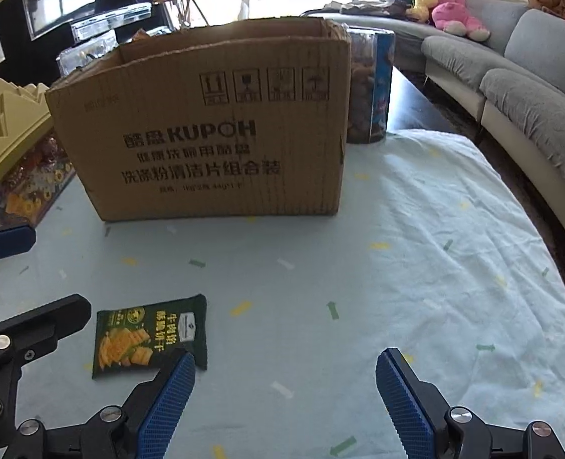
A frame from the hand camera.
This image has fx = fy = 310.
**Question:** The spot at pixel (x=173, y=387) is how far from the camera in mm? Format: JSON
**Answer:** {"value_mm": 88}

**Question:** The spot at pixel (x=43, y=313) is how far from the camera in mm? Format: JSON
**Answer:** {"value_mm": 93}

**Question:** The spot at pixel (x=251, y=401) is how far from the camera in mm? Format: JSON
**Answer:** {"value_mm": 155}

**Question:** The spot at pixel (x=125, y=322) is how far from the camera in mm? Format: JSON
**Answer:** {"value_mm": 188}

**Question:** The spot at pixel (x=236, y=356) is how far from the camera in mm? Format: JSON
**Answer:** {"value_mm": 176}

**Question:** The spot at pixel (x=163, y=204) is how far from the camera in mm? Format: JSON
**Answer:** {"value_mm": 258}

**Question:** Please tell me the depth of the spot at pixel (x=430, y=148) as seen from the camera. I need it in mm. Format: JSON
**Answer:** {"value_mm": 338}

